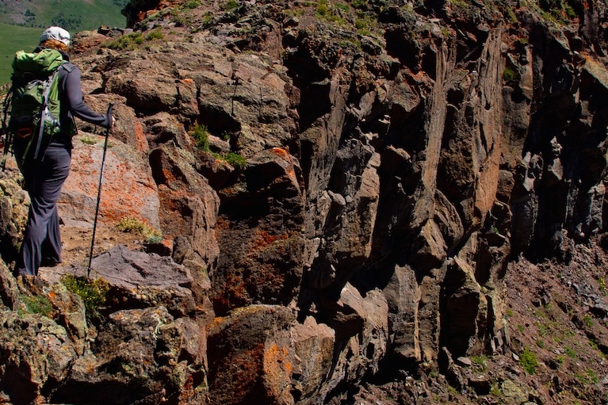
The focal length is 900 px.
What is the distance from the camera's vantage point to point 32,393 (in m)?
10.2

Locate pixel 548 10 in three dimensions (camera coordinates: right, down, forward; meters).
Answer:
(10.38, -8.13, 37.57)

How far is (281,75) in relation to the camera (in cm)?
2062

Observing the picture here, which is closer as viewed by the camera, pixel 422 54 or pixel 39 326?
pixel 39 326

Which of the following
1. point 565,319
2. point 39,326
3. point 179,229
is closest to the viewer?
point 39,326

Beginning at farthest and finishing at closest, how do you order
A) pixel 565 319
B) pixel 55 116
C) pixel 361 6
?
1. pixel 565 319
2. pixel 361 6
3. pixel 55 116

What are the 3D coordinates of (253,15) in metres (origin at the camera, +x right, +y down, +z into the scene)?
(-1.25, -4.63, 22.21)

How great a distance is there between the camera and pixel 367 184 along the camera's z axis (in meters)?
23.6

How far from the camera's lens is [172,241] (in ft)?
48.3

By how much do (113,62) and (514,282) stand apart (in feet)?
82.1

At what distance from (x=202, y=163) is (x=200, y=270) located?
3.16 meters

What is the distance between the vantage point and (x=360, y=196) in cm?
2321

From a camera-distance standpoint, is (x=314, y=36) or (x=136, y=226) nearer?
(x=136, y=226)

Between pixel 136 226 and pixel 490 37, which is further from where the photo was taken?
pixel 490 37

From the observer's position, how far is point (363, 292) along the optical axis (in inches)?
1049

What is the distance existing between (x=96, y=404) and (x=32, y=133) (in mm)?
4218

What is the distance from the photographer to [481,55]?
1196 inches

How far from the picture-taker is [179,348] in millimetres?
11582

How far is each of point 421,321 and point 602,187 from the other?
62.4 feet

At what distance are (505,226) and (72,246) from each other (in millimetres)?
24215

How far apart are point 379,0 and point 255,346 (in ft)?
44.7

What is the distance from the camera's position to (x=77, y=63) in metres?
19.5

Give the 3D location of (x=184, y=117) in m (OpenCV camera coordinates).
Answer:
(-2.33, -1.66, 17.61)
